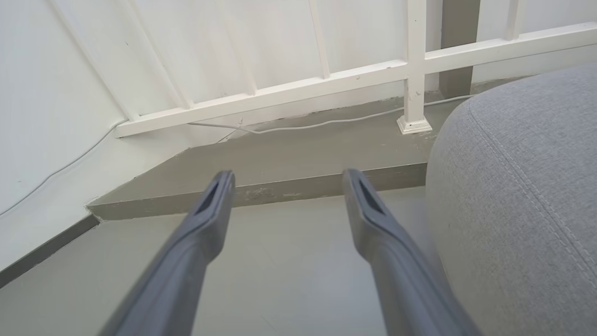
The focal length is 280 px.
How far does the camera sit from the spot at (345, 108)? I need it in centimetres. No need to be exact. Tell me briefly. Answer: The depth of the spot at (345, 108) is 90 centimeters.
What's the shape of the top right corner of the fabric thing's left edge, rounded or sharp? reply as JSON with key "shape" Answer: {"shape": "rounded"}
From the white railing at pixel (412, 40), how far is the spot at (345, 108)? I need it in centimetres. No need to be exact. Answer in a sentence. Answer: The estimated distance from the spot at (345, 108) to the white railing at pixel (412, 40) is 33 centimeters.
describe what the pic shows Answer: An open gripper faces a grey floor and raised ledge with a white railing along it, a thin cable running behind, and a grey fabric-covered object on the right.
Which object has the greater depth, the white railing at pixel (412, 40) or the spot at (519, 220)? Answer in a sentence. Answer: Comparing the spot at (519, 220) and the white railing at pixel (412, 40), the more distant object is the white railing at pixel (412, 40).
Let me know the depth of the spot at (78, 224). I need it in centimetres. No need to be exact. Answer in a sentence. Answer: Measured from the camera, the spot at (78, 224) is 82 centimeters away.
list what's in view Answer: White railing, white wall, thin cable, grey ledge and floor, grey fabric-covered object, and two gripper fingers.
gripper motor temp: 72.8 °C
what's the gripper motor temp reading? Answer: The gripper motor temp reads 72.8 °C.
